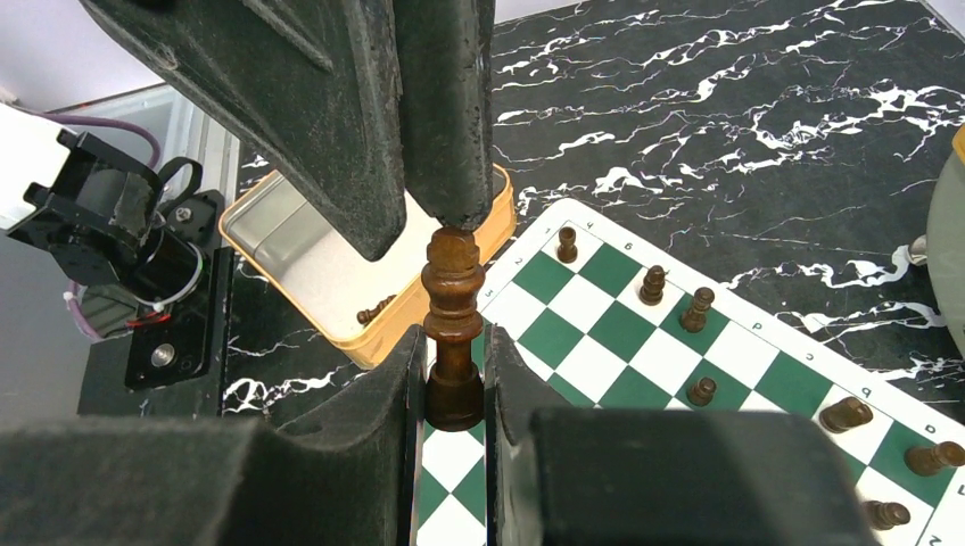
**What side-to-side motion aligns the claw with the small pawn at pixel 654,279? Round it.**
right 13 centimeters

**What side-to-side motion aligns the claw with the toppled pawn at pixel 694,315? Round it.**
right 16 centimeters

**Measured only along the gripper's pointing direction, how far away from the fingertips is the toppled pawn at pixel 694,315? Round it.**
roughly 12 centimeters

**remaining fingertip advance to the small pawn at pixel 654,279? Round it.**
roughly 14 centimeters

